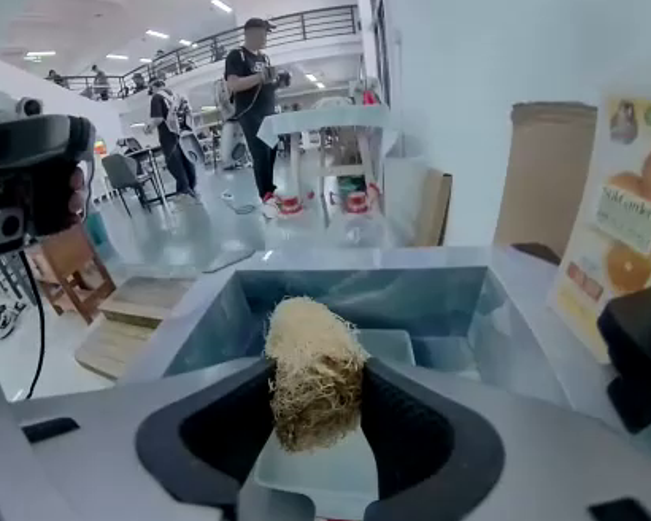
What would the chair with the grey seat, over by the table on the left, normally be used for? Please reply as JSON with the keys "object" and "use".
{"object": "chair", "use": "sitting on"}
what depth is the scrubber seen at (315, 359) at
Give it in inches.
4.0 inches
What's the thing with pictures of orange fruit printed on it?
A carton or printed package
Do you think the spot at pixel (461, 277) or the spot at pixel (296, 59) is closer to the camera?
the spot at pixel (461, 277)
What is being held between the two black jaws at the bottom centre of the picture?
It is a clump of tangled, straw-coloured fibres, which looks like a scrubbing pad.
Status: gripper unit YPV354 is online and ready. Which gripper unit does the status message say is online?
YPV354
